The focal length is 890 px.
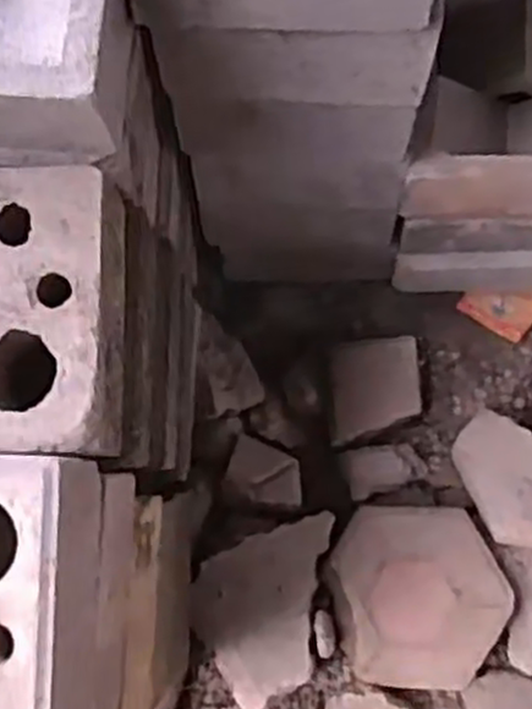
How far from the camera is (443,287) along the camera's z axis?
1108 mm

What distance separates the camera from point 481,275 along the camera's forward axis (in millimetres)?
1114

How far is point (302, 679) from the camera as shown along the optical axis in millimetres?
995

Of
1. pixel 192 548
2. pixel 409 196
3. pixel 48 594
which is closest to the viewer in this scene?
pixel 48 594

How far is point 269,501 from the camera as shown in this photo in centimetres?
104.2

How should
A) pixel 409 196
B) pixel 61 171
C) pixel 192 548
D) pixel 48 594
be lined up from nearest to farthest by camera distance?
pixel 48 594 → pixel 61 171 → pixel 409 196 → pixel 192 548

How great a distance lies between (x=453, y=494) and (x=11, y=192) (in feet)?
2.192

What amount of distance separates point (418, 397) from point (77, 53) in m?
0.623

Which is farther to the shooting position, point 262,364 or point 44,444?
point 262,364

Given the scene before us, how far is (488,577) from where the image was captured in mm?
1006

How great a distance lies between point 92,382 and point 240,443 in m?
0.478

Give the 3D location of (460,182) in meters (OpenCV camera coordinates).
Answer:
(0.174, -0.154, 0.838)

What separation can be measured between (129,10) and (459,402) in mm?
638

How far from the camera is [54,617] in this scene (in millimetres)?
545

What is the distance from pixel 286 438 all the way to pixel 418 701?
0.338 meters

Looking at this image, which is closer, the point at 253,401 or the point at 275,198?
the point at 275,198

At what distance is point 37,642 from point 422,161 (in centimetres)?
54.0

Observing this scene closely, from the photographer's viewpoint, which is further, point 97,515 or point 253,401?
point 253,401

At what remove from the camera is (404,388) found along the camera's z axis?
1042 mm

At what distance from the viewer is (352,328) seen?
3.639 feet

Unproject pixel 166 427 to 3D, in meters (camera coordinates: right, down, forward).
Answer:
(-0.090, 0.067, 0.800)

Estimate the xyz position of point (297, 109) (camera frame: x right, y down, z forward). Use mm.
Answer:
(25, -202, 758)

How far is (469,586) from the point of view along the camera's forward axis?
101.2cm
